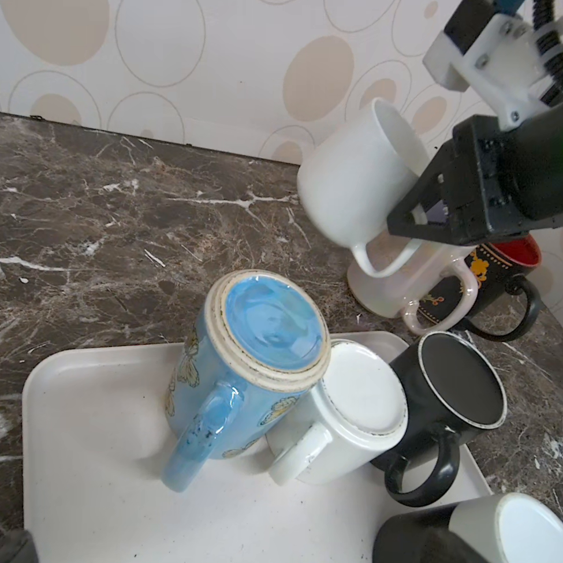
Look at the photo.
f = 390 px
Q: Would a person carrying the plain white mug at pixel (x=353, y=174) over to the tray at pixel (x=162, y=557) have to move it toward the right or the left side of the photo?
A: left
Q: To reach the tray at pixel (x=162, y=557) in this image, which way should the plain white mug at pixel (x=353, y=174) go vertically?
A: down
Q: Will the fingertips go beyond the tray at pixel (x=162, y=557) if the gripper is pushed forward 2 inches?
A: No
